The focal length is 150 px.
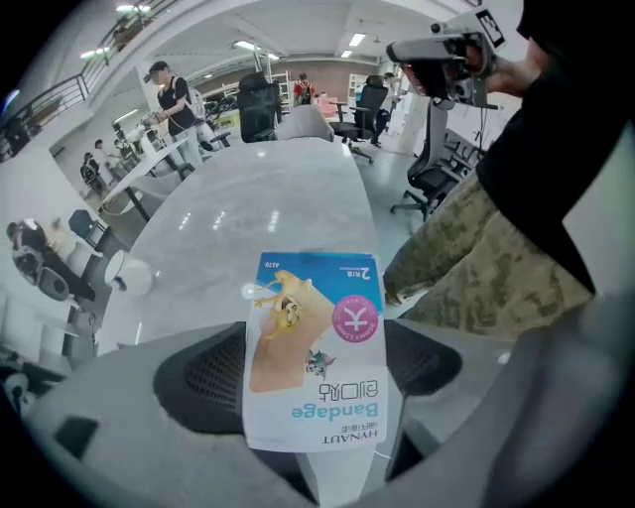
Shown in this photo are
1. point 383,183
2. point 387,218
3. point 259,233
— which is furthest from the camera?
point 383,183

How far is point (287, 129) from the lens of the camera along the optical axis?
3.561 ft

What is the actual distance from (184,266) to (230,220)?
0.148 metres

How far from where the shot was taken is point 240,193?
0.381 m

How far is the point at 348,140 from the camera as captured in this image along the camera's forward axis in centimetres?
187.2

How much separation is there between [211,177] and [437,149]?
149.3 cm

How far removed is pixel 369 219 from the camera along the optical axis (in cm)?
32.7

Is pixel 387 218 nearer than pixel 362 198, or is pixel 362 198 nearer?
pixel 362 198

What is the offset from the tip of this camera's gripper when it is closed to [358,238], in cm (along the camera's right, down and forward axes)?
(7.1, -7.4, 18.7)

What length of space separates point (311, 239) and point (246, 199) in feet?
0.729

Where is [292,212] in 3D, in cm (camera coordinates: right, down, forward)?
(-6.4, -8.4, 33.6)

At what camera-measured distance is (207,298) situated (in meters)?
0.223

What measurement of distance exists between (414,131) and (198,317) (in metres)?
4.081

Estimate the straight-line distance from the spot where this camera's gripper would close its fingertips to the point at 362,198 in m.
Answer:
0.332

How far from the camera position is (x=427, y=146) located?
82.9cm

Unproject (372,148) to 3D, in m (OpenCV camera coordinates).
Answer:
(1.016, -1.948, 2.486)

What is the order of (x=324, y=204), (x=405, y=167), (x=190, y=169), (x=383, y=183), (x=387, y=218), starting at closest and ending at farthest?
1. (x=324, y=204)
2. (x=190, y=169)
3. (x=387, y=218)
4. (x=383, y=183)
5. (x=405, y=167)

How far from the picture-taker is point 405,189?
1.664 metres

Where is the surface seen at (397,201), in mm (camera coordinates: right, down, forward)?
(849, -517, 1496)

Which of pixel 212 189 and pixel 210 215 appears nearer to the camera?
pixel 210 215

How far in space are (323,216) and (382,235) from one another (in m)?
1.029

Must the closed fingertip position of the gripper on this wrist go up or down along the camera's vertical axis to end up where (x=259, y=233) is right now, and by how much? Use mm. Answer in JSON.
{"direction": "up", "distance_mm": 86}

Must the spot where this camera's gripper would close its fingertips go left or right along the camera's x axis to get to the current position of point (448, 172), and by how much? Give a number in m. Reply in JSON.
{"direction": "right", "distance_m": 0.861}

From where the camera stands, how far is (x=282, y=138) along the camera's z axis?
43.53 inches

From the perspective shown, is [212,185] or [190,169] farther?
[190,169]

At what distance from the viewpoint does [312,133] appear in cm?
113.3

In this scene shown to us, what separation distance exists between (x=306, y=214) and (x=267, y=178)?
0.212 m
